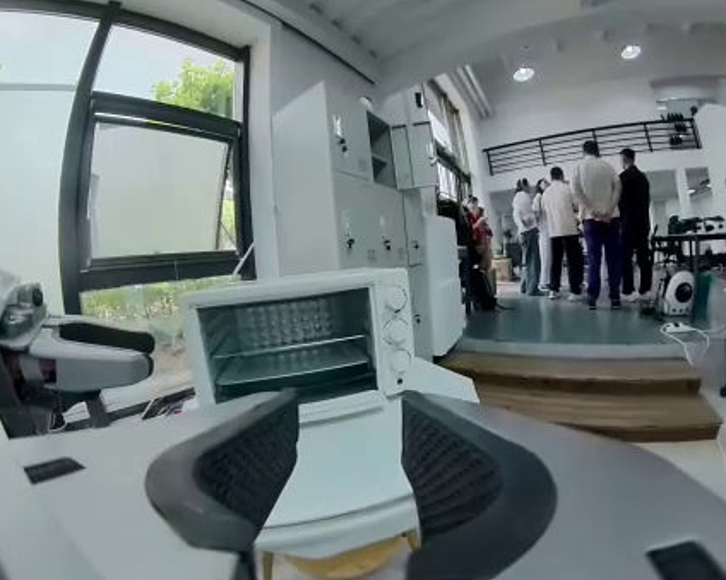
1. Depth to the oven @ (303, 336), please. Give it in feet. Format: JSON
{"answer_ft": 2.3}
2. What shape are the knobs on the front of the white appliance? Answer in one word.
Round
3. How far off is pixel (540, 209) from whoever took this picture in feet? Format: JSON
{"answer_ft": 9.7}
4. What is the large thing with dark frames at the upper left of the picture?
It is a window with a tree visible outside.
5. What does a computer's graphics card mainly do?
It produces the images that are shown on the screen.
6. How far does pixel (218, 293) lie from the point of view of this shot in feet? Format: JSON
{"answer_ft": 1.3}
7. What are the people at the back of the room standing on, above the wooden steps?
A raised floor
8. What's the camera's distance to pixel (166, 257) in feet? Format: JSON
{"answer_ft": 3.4}
